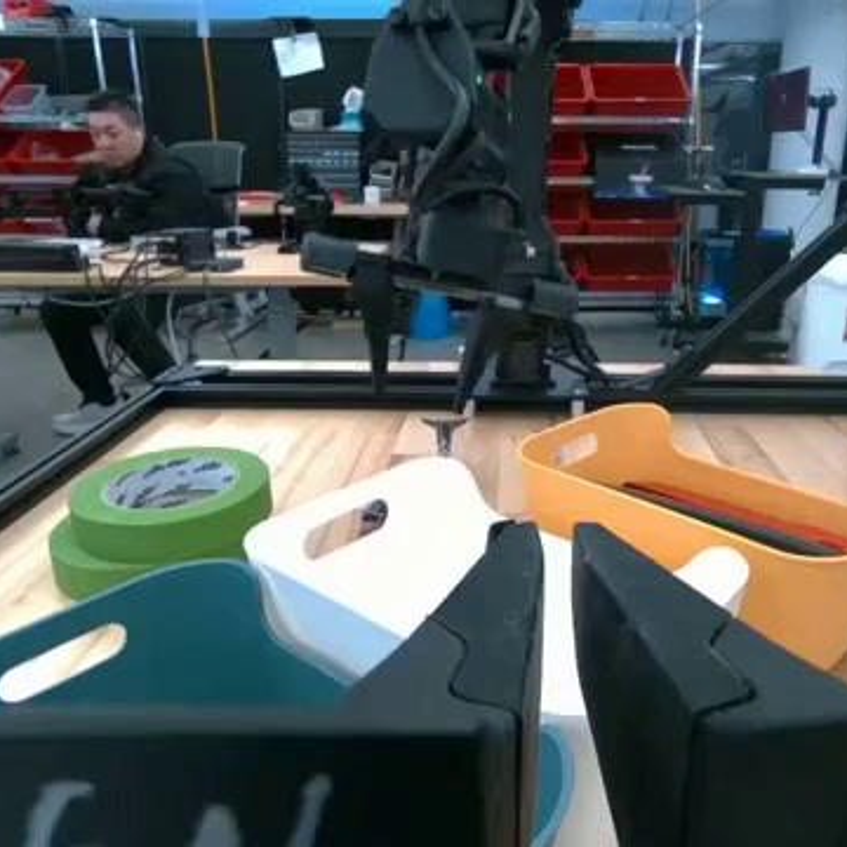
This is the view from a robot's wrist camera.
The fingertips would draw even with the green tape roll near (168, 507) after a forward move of 31 cm.
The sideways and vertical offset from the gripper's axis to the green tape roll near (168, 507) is 20 cm to the left and 14 cm down.
